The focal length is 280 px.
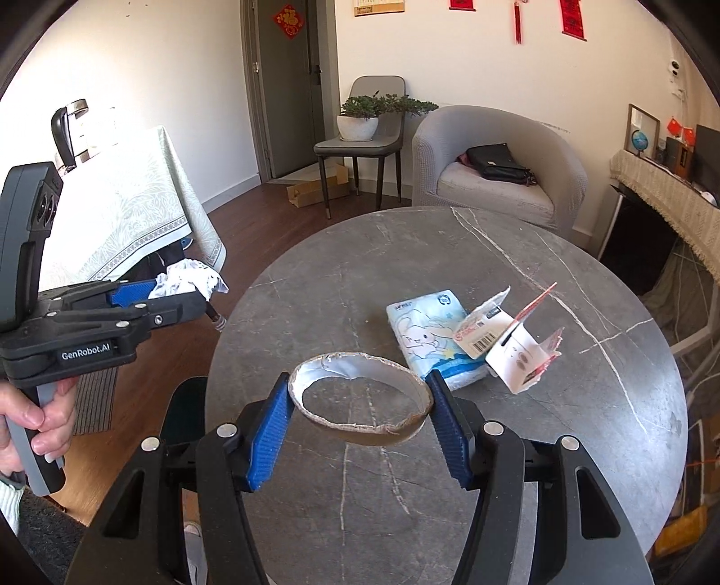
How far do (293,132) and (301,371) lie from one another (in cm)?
270.6

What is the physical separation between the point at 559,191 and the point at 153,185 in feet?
4.223

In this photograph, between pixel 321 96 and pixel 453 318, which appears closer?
pixel 453 318

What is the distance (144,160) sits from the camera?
41.0 cm

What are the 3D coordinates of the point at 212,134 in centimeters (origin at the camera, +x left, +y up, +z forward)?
(111.6, 128.4, 158.9)

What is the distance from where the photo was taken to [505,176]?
967mm

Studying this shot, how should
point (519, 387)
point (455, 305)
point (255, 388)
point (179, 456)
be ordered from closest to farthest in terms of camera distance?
point (179, 456)
point (519, 387)
point (255, 388)
point (455, 305)

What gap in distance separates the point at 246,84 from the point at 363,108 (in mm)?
1381

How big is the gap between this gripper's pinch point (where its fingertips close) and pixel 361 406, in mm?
50

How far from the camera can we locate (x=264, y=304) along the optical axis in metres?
0.244

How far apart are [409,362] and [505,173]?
1151 mm

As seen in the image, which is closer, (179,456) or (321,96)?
(179,456)

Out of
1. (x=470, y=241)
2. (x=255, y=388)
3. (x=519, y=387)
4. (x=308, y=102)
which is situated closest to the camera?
(x=519, y=387)

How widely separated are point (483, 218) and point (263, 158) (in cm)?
230.8

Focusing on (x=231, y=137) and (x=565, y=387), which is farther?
(x=231, y=137)

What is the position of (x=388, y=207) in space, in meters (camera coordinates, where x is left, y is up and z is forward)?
(-0.180, 0.587, 1.611)

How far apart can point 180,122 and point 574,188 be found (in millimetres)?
2274

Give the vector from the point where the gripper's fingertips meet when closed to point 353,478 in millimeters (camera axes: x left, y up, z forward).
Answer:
(5, -63, 5)

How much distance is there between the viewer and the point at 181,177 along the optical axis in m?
0.506

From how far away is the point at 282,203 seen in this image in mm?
1783

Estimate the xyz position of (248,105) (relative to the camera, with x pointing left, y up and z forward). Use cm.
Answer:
(91.7, 164.0, 171.3)

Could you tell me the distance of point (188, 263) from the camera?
172 mm

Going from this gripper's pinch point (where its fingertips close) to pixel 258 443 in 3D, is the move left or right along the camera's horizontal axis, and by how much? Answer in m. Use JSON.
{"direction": "left", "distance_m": 0.031}

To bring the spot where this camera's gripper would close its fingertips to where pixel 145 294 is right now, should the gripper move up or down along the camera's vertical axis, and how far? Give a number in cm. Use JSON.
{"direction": "up", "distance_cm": 4.3}

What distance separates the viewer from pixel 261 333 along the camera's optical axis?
21.8cm

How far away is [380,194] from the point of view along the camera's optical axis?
4.307ft

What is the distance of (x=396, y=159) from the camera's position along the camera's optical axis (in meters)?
1.480
